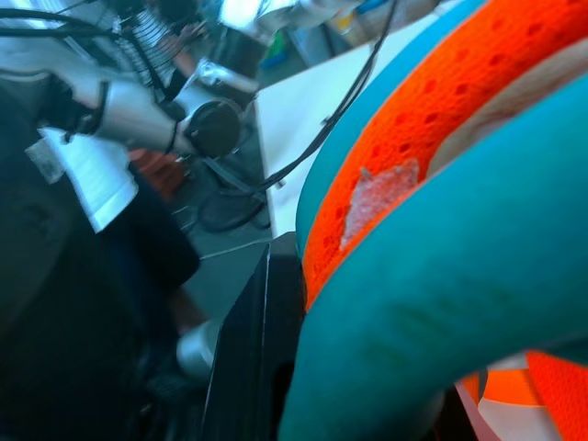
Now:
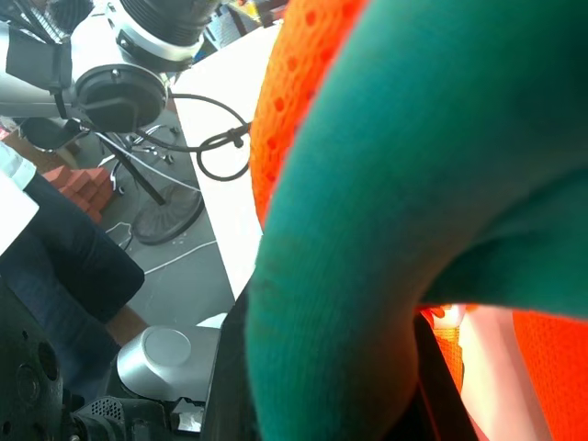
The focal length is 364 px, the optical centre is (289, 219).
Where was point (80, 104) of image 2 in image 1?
[189, 134]
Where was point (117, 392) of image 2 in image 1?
[175, 373]
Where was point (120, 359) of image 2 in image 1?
[179, 343]
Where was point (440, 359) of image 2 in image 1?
on the gripper
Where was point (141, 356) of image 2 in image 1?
[198, 345]
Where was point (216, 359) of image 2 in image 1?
on the gripper
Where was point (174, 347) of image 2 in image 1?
hidden
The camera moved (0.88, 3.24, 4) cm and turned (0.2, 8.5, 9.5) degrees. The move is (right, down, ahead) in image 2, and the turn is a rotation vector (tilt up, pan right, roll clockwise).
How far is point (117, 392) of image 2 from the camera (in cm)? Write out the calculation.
Match in image 1: (175, 373)
Lens distortion: small
Without the rotation = (175, 373) rotated by (-0.2, -8.5, -9.5) degrees = (142, 405)
Parallax in x = 142 - 117 = 25 px
Pixels from centre = 142 - 289 = -147 px
Depth = (focal length · move right - pixels from centre · move ahead) / parallax = (364 · 0.88 - (-147) · 4) / 25 = (320.32 - (-588)) / 25 = 908.32 / 25 = 36.3 cm
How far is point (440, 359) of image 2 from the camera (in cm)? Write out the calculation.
Match in image 1: it moves with the camera, so can't triangulate
Depth by eye ≈ 6.3 cm
